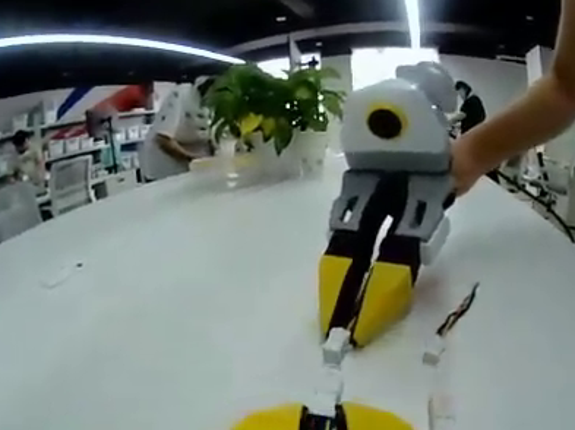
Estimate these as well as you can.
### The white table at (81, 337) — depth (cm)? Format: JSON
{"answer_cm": 18.1}

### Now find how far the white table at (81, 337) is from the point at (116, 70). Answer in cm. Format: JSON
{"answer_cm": 609.8}

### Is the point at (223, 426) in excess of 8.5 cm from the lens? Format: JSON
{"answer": true}

